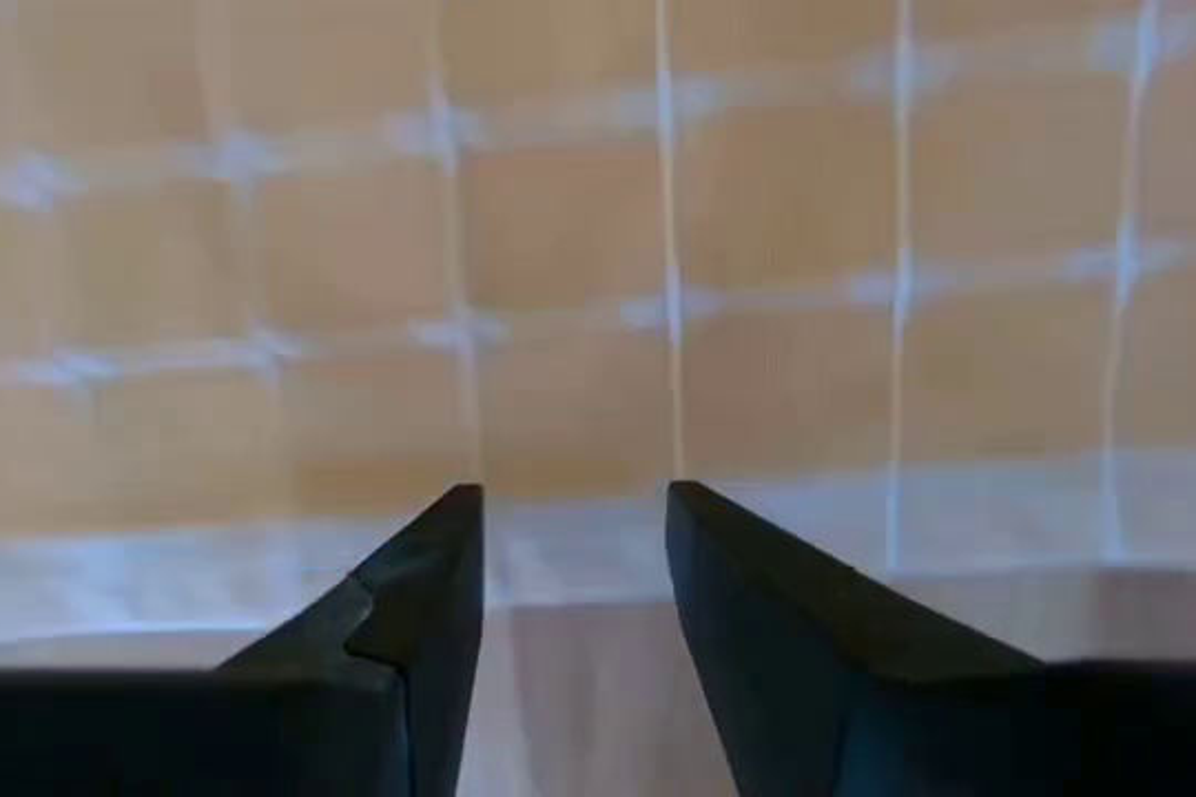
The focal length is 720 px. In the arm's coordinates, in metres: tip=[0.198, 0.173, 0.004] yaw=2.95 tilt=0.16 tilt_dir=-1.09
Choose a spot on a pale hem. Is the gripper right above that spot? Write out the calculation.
Pale hem: pixel (559, 543)
Where the gripper would land: (581, 486)
Gap right in the image ~ -0.003 m
Gap up in the image ~ -0.011 m
Image right, in the arm's axes = (cos(yaw), sin(yaw)) = (cos(2.95), sin(2.95)) = (-0.982, 0.190)
Image up, in the arm's axes = (-sin(yaw), cos(yaw)) = (-0.190, -0.982)
Move = gap right * image right + gap up * image up = -0.003 * (-0.982, 0.190) + (-0.011) * (-0.190, -0.982) = (0.005, 0.010) m
Goal = tip + move = (0.198, 0.173) + (0.005, 0.010) = (0.203, 0.183) m
Length of the move = sqrt(0.005**2 + 0.010**2) = 0.011 m
Lined up (within 0.02 m)? 0.011 < 0.02, so yes
